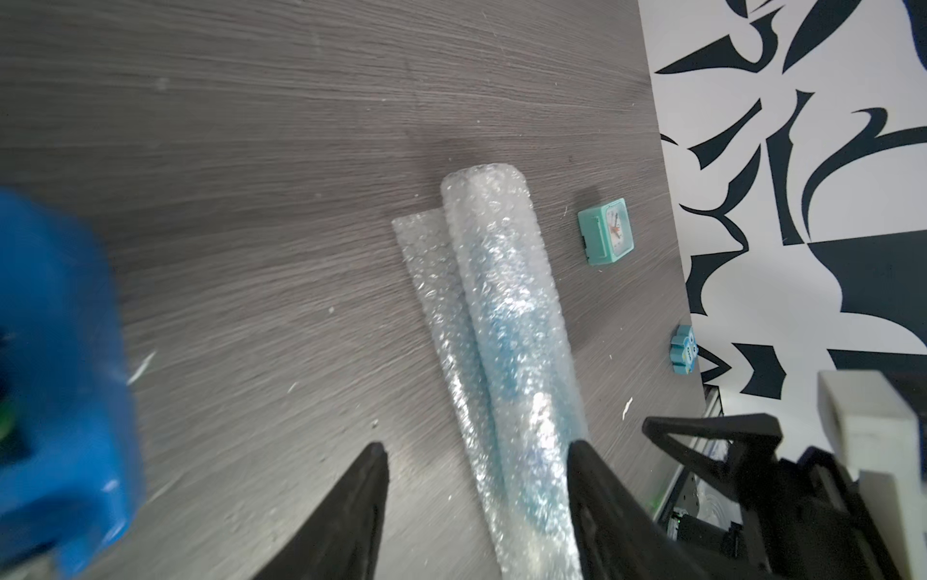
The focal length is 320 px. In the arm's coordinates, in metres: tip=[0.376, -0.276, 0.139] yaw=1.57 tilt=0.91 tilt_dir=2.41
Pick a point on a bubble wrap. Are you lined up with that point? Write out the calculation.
Bubble wrap: pixel (490, 305)
Going straight down, the gripper lands at: (332, 404)
Offset right in the image ~ 0.081 m
Offset up in the image ~ 0.054 m
Image right, in the arm's axes = (cos(yaw), sin(yaw)) = (cos(1.57), sin(1.57)) = (0.001, 1.000)
Image up, in the arm's axes = (-sin(yaw), cos(yaw)) = (-1.000, 0.001)
Move = offset right * image right + offset up * image up = 0.081 * (0.001, 1.000) + 0.054 * (-1.000, 0.001) = (-0.054, 0.081) m
Target = tip + move = (0.376, -0.276) + (-0.054, 0.081) = (0.322, -0.195) m
Length of the move = sqrt((-0.054)**2 + 0.081**2) = 0.097 m
Lined up (within 0.02 m)? 0.097 >= 0.02, so no
